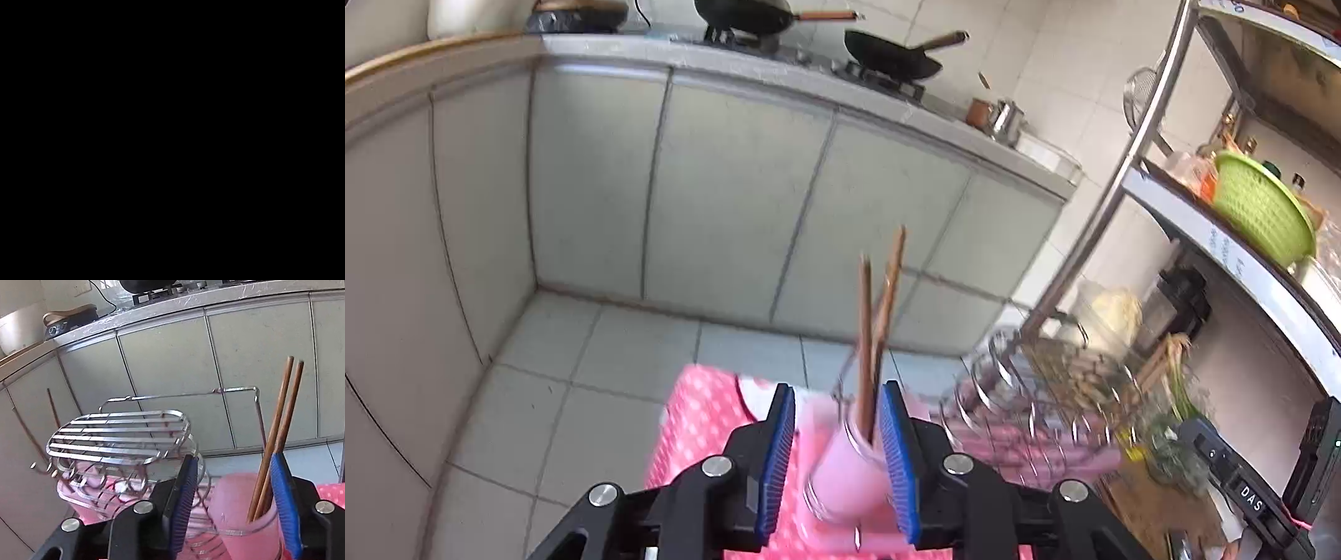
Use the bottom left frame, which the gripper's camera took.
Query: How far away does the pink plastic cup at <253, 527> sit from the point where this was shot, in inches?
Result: 7 in
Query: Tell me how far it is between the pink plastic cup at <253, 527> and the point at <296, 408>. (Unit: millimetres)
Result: 927 mm
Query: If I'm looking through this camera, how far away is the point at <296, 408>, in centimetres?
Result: 97 cm
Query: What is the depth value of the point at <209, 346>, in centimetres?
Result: 93 cm
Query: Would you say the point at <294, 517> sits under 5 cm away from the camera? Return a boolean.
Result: false
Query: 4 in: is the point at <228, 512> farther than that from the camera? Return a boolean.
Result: true
